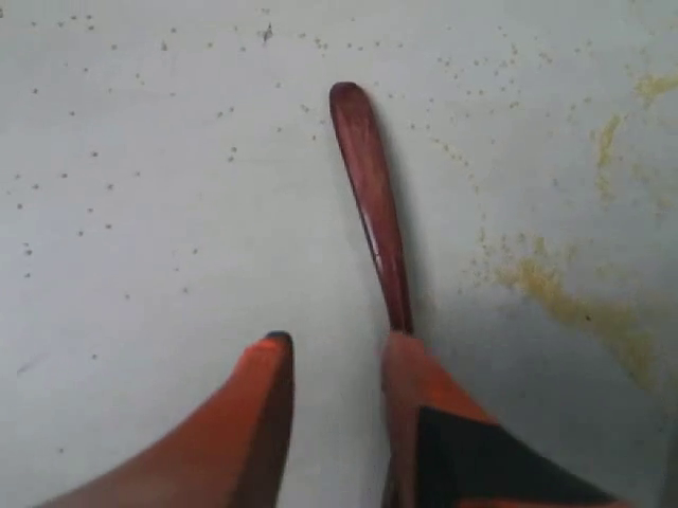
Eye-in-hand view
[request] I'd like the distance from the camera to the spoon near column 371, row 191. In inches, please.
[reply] 6.8
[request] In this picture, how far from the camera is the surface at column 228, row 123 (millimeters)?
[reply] 179
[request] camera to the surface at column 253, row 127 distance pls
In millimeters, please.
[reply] 180
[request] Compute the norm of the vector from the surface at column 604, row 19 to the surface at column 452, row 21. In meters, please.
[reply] 0.057
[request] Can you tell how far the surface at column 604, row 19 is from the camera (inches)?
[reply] 7.7
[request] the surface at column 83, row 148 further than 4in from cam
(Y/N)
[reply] Y
